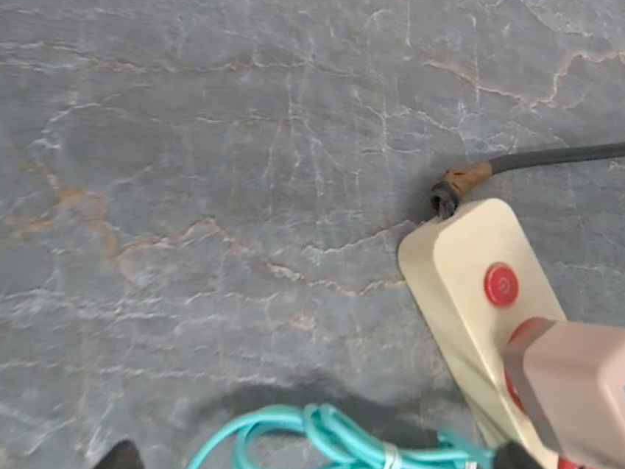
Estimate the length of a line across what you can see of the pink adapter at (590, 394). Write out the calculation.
Physical span ~ 4.8 cm
Edges: (566, 458), (616, 327)
Span in pixels = sqrt((616 - 566)**2 + (458 - 327)**2) = 140 px
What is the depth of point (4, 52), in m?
0.182
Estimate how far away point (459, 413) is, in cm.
21.8
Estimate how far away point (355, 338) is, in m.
0.208
